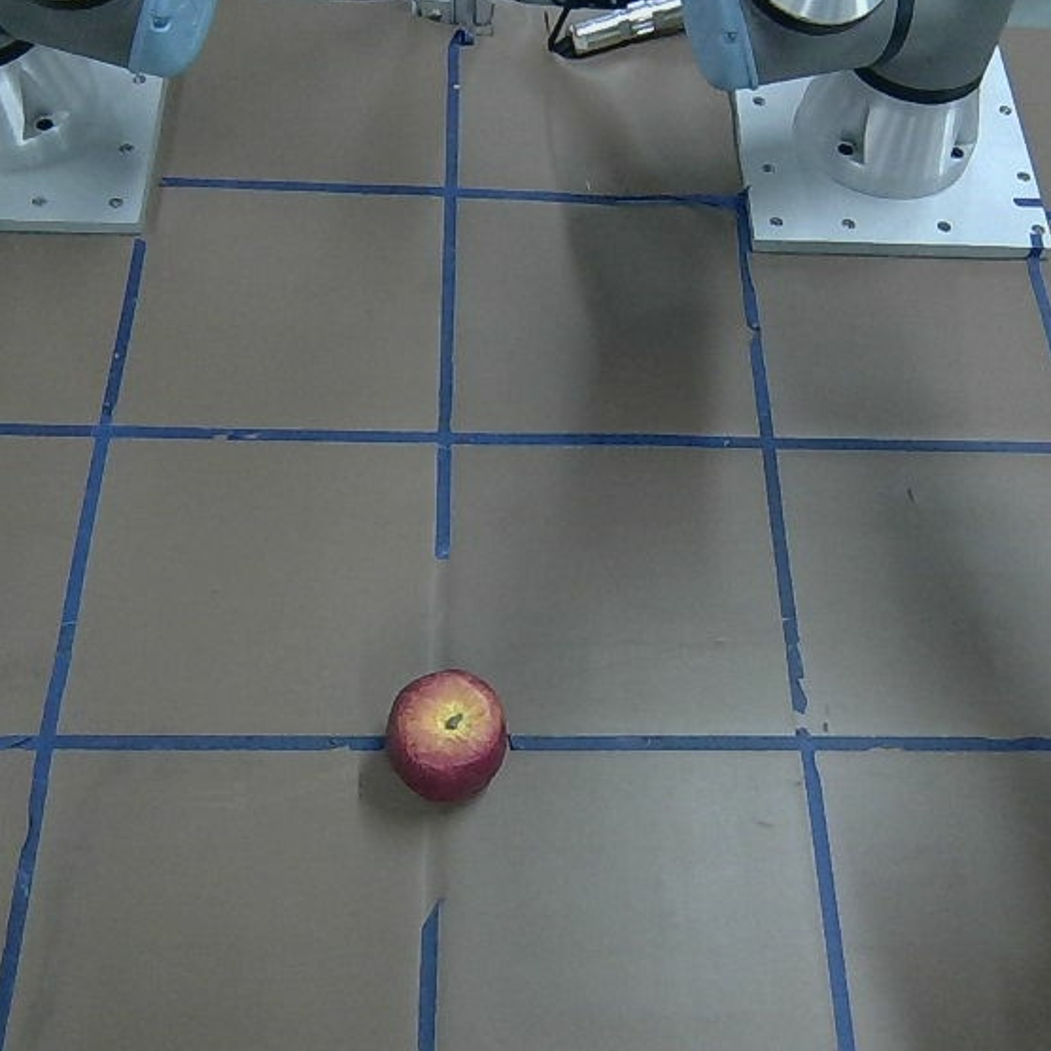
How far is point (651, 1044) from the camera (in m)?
0.766
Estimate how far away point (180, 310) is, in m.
1.020
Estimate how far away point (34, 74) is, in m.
1.026
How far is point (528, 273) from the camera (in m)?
1.050
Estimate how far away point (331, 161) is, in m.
1.100
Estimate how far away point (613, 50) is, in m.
1.168
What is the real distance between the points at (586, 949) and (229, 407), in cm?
47.3
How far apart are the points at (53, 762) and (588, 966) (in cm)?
36.0
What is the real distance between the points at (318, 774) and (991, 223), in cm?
70.4
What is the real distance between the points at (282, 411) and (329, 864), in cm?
34.8
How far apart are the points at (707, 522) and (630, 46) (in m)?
0.485
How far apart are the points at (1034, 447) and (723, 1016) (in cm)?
48.8
